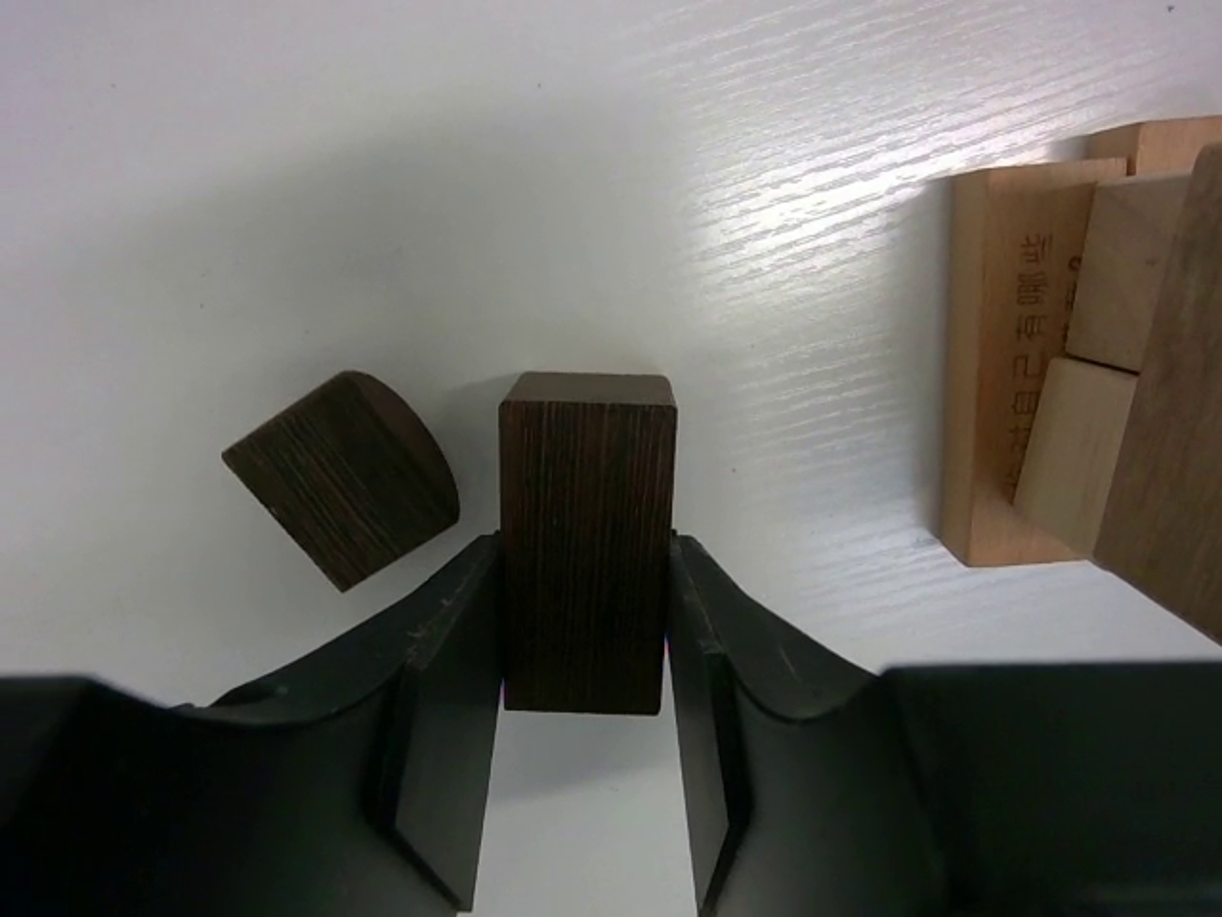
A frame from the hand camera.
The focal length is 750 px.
Depth to the dark brown rectangular wood block seen at 587,440, please. In millimeters, please.
=> 125
Does the dark brown rectangular wood block seen at 587,440 measure wider than 10 millimetres across? Write 1 for yes and 0 for no.
=> 1
What is the real-world size of the dark brown rectangular wood block seen at 587,440 at its longest, in millimeters?
=> 62
